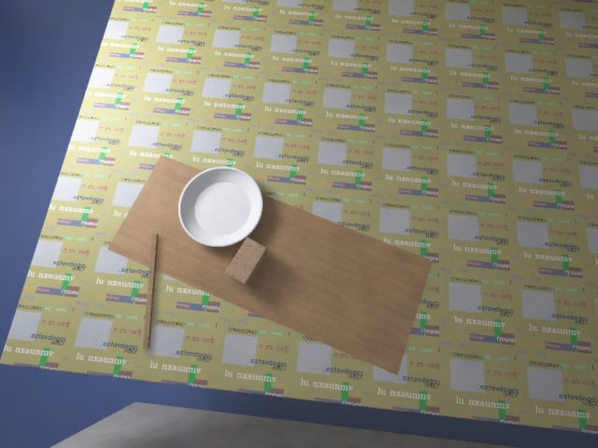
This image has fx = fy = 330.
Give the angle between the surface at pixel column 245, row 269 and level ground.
1 degree
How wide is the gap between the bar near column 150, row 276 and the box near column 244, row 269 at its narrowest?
6 in
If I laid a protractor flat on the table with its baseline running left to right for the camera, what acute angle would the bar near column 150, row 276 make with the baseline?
88 degrees
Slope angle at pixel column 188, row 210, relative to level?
36 degrees
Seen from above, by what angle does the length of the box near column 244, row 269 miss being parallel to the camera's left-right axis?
60 degrees
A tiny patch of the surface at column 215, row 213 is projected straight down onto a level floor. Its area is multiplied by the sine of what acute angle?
90 degrees
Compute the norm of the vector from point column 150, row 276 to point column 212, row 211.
8 in
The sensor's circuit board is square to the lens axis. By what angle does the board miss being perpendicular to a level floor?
75 degrees
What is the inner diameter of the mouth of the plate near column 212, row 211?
7 in
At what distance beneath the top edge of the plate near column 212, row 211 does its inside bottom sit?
1 in
